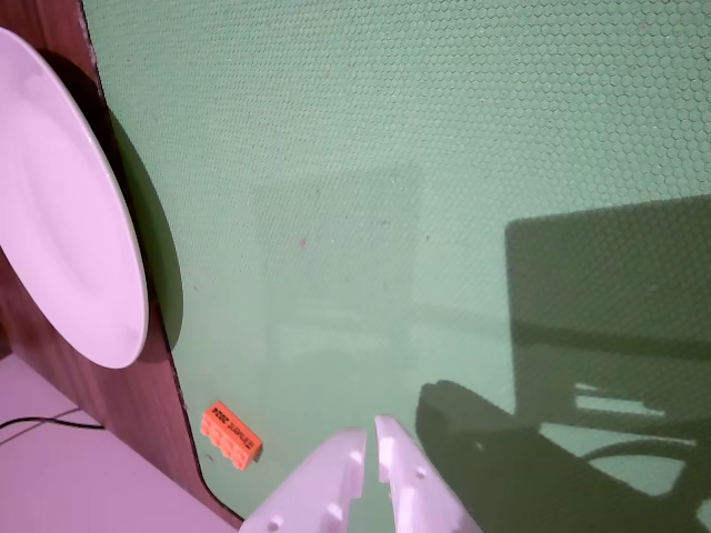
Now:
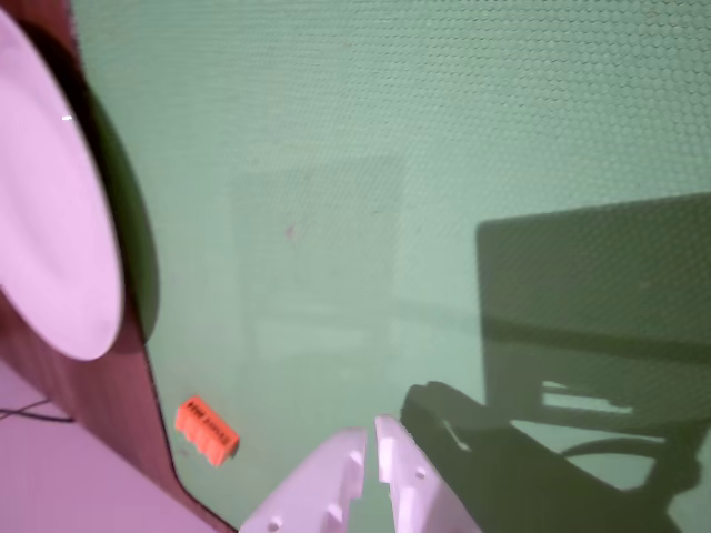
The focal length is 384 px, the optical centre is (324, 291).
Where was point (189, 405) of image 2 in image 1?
[213, 411]
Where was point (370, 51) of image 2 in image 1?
[373, 70]
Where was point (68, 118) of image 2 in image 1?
[91, 143]
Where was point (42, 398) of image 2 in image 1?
[74, 406]
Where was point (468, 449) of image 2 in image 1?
[483, 450]
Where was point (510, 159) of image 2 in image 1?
[512, 168]
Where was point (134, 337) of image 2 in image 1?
[161, 345]
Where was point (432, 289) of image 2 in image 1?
[443, 295]
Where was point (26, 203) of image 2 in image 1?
[54, 222]
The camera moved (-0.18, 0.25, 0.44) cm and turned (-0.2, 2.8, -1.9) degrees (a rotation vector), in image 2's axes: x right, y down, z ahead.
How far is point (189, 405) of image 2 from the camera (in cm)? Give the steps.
Match in image 1: (213, 411)
Lens distortion: small
Without the rotation = (213, 411) rotated by (0.2, -2.8, 1.9) degrees = (189, 407)
Parallax in y = 407 − 405 = 2 px, too small to triangulate
Depth by eye ≈ 21.7 cm
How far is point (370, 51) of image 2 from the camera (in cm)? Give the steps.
Match in image 1: (373, 70)
Lens distortion: small
Without the rotation = (373, 70) rotated by (0.2, -2.8, 1.9) degrees = (361, 71)
Parallax in y = 71 − 51 = 20 px
Pixels from centre = 71 − 291 = -220 px
Depth = (focal length × move down − pixels from centre × move ahead) / parallax = (384 × 0.25 − (-220) × 0.44) / 20 = (96 − (-96.8)) / 20 = 192.8 / 20 = 9.6 cm
